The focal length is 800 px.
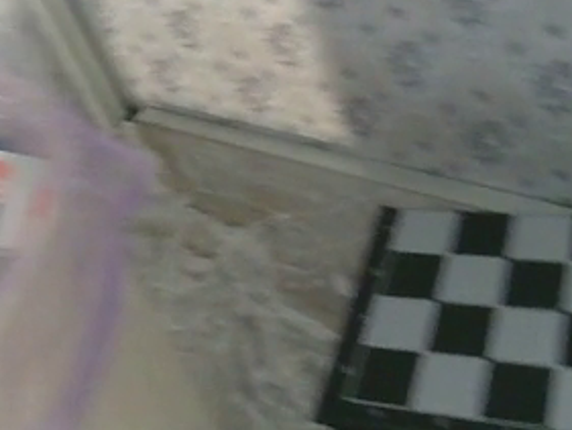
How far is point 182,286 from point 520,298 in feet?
0.903

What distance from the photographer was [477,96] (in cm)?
59.2

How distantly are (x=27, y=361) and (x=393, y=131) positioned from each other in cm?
47.1

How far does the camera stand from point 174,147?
2.569 feet

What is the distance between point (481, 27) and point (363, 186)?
0.588 ft

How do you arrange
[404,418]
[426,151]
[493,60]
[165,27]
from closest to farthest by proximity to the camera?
[404,418]
[493,60]
[426,151]
[165,27]

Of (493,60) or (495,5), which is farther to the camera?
(493,60)

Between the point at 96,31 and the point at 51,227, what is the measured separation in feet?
1.959

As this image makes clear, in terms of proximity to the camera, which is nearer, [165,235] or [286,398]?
[286,398]

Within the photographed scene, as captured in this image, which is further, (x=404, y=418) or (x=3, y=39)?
(x=404, y=418)

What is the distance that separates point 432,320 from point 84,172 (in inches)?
11.36

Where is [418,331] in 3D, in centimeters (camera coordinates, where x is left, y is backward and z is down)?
(-8.4, -50.8, 7.4)

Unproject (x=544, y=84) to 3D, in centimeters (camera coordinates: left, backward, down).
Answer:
(-17.8, -54.9, -9.0)

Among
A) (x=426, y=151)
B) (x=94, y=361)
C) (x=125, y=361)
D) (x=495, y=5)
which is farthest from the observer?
(x=426, y=151)

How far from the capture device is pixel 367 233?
0.634 m

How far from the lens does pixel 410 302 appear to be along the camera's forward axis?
52.6 centimetres

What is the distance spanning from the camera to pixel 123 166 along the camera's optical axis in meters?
0.334

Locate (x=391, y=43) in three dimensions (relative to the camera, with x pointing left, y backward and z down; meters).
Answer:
(-0.080, -0.602, -0.129)

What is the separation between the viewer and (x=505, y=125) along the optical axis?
0.596 metres

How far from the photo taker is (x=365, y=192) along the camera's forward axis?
0.667 meters

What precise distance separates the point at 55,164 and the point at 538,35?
0.358 metres

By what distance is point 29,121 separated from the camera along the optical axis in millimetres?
289

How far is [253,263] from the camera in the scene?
647 millimetres
